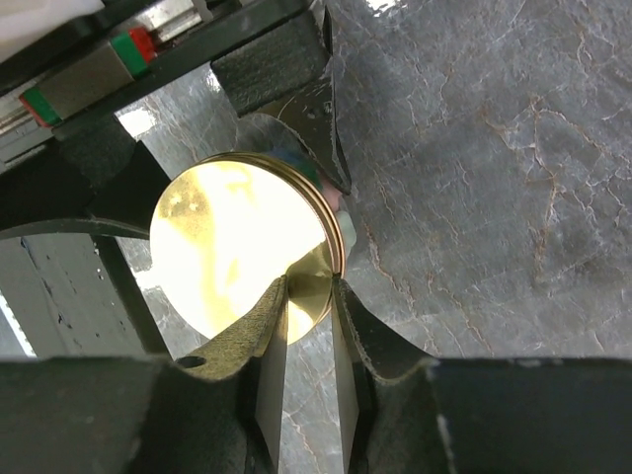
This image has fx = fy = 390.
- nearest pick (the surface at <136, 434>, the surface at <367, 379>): The surface at <136, 434>
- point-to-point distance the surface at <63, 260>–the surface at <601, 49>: 0.336 m
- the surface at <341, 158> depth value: 0.173 m
